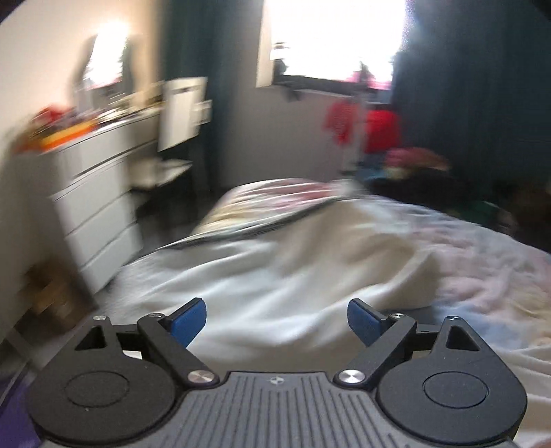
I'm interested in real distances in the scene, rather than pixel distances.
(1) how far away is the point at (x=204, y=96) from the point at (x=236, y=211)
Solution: approx. 147.4cm
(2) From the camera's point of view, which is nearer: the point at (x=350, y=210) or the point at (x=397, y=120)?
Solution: the point at (x=350, y=210)
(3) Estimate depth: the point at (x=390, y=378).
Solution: approx. 5.6cm
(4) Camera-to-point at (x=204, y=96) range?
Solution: approx. 158.9cm
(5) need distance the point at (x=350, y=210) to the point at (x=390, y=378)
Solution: approx. 40.2cm
